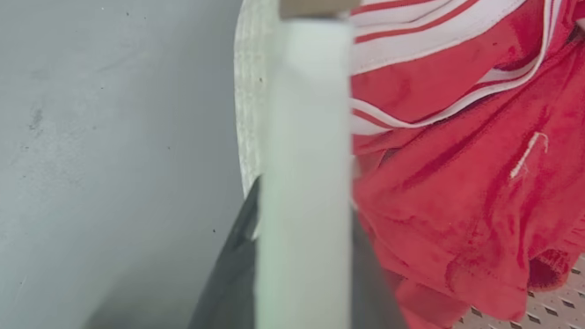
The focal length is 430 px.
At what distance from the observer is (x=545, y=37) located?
211 mm

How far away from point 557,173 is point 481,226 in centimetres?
4.5

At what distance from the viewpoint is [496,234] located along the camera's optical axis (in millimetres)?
216

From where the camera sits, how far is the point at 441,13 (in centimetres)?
21.5

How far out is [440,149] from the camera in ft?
0.72

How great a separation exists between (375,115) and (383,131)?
1.3 cm

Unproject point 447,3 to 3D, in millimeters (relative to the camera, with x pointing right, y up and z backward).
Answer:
(79, 82, -217)

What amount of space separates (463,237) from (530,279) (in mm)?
67

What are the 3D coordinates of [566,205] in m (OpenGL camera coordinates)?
(0.136, -0.020, -0.209)

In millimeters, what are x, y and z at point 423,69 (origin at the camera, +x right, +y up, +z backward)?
(65, 47, -211)

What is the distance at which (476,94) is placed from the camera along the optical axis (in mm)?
216

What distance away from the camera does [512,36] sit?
0.22 meters

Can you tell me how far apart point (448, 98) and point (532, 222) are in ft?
0.25

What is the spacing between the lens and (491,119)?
219mm

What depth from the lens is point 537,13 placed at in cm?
21.7

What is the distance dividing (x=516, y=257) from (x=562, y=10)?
12.8 cm

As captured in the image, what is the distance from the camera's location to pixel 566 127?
0.21 m
